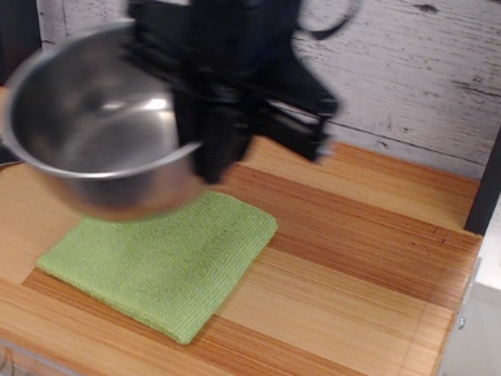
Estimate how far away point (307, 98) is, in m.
0.307
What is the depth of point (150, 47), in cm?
34.9
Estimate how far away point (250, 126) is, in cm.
33.4
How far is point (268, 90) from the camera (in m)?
0.309
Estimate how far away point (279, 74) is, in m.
0.314
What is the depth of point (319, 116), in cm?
31.0
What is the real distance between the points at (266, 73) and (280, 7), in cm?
2.6
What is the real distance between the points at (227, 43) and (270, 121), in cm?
3.9
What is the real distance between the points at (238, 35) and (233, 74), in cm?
1.9
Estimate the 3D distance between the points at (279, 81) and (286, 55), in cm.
1.7
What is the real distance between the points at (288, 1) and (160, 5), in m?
0.057
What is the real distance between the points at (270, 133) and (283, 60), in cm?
3.0
